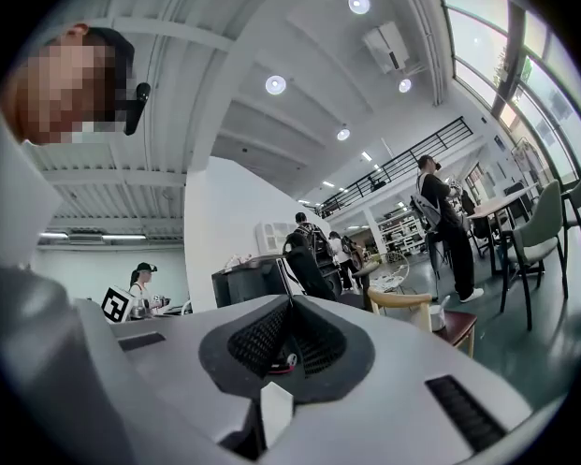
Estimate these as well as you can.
Prompt: What is the depth value of point (189, 286)?
Response: 1.14 metres

Prompt: Where along the depth axis is point (167, 215), counting from the camera?
Response: 2.71 metres

Prompt: Find the depth of point (358, 123).
Response: 4.79 metres

Prompt: Distance of point (292, 97) from the lens?
Response: 3.67 metres

